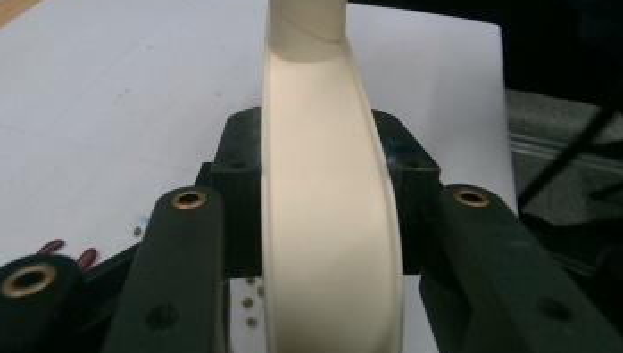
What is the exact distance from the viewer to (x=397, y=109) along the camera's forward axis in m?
0.329

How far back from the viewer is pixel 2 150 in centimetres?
27.0

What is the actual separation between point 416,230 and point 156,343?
58mm

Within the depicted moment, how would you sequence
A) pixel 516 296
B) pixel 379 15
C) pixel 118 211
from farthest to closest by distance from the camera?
pixel 379 15
pixel 118 211
pixel 516 296

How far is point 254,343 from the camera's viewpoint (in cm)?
19.7

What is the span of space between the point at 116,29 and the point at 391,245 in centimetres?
41.8

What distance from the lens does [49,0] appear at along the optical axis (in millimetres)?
423

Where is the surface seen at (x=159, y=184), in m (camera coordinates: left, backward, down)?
(0.104, -0.259, 0.005)

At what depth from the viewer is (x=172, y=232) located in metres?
0.067

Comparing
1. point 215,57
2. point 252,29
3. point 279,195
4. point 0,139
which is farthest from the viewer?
point 252,29

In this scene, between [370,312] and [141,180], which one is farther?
[141,180]

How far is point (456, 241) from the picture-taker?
0.071 metres

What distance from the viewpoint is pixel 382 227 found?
0.250 ft

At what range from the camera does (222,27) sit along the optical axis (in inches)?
15.86

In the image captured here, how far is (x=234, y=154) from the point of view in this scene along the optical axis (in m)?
0.087

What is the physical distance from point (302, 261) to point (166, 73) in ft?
1.049

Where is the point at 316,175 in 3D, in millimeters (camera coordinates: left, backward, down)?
(-1, -82, 0)

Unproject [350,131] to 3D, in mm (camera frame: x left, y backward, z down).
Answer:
(-9, -90, -11)

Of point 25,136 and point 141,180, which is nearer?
point 141,180

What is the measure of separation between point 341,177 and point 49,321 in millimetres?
56

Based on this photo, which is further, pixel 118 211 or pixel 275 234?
pixel 118 211

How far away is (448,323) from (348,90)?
58mm

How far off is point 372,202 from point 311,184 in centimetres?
1.3
